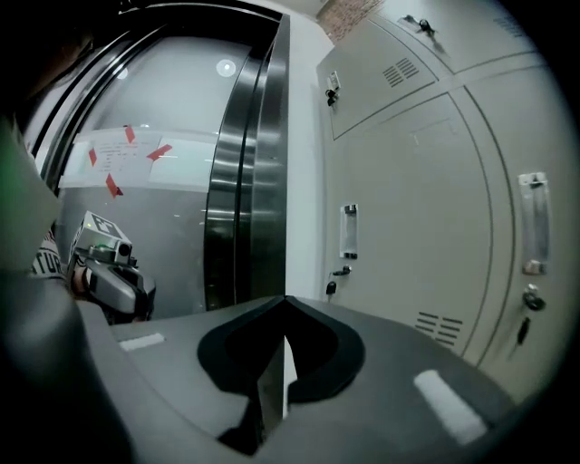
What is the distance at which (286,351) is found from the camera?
0.901 feet

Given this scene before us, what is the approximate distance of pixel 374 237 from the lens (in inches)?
8.44

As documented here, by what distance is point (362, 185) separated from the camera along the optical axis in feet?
0.786

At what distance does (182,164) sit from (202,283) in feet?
1.331

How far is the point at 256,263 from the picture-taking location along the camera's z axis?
250 mm

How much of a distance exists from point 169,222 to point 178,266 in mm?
143

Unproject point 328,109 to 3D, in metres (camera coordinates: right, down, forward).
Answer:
(0.113, -0.352, 0.316)

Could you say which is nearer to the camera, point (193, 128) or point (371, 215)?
point (371, 215)

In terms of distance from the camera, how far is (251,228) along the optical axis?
0.812ft

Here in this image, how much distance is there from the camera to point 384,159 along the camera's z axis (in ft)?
0.640

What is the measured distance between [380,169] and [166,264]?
0.606 m

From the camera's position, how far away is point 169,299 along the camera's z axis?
1.090ft

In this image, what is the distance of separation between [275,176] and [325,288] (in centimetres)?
28.3

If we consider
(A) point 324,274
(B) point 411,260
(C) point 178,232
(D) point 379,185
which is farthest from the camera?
(C) point 178,232

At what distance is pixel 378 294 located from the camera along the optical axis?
196 mm

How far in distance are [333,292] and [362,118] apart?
1.221 feet

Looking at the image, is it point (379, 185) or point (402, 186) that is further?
point (379, 185)

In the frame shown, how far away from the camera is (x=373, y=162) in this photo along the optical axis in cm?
21.5

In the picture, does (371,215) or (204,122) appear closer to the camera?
(371,215)

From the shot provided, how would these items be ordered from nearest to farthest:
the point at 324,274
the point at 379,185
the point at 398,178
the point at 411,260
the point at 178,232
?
the point at 411,260 → the point at 398,178 → the point at 379,185 → the point at 324,274 → the point at 178,232

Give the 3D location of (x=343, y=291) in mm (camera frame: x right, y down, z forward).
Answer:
(113, 131, 265)

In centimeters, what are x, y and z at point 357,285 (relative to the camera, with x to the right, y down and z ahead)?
(12.9, 10.8, 23.5)

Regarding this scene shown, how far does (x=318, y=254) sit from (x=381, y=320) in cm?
28.4
